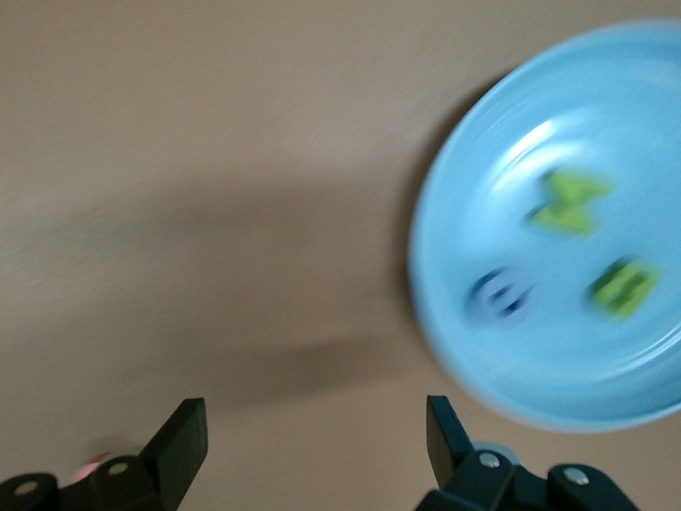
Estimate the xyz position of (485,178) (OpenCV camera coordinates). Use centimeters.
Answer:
(7.2, -4.0, 20.8)

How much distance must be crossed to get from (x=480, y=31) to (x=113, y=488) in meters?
0.230

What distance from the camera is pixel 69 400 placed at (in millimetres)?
238

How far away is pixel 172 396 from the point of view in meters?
0.238

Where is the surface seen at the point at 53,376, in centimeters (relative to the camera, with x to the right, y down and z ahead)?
(-16.7, 6.9, 23.5)

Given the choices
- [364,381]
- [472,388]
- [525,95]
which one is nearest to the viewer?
[525,95]

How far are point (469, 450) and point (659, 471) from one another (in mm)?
227

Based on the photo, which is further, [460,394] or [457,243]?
[460,394]

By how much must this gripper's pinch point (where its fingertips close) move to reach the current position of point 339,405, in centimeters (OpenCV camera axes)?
(0.9, 2.7, 7.7)

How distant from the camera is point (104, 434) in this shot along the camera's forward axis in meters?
0.243

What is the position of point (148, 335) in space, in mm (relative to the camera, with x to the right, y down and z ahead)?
(-110, 44, 230)

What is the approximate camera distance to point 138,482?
0.100 meters

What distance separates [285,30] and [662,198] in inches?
8.33

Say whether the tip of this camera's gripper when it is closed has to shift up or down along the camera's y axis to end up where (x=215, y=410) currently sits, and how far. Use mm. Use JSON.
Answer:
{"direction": "down", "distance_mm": 30}

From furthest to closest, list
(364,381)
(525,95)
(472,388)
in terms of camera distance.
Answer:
(364,381) > (472,388) > (525,95)

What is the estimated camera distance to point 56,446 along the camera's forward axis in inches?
9.62

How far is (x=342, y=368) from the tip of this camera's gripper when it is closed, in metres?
0.073

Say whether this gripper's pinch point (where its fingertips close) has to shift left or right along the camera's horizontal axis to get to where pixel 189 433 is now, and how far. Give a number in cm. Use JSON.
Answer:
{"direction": "left", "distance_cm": 3.9}

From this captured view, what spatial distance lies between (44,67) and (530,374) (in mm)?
296

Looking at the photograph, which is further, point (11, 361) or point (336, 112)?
point (11, 361)

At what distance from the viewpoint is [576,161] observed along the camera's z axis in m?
0.210

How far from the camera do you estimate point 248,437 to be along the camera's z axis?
24.5 centimetres

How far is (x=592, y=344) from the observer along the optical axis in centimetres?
22.8

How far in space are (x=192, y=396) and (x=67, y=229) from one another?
0.114 metres

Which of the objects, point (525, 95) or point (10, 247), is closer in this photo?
point (525, 95)

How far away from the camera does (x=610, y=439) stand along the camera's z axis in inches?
9.75

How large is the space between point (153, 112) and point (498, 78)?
0.174 meters
